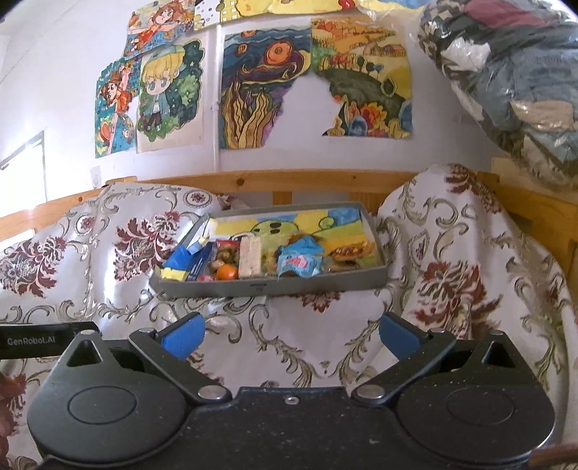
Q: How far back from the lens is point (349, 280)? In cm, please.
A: ~36.2 cm
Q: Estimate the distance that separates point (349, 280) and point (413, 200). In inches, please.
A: ~9.1 in
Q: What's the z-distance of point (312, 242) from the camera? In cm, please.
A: ~44.4 cm
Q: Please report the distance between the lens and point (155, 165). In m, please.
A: ~0.752 m
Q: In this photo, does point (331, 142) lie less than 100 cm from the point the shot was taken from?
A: yes
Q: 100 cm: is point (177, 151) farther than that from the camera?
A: no
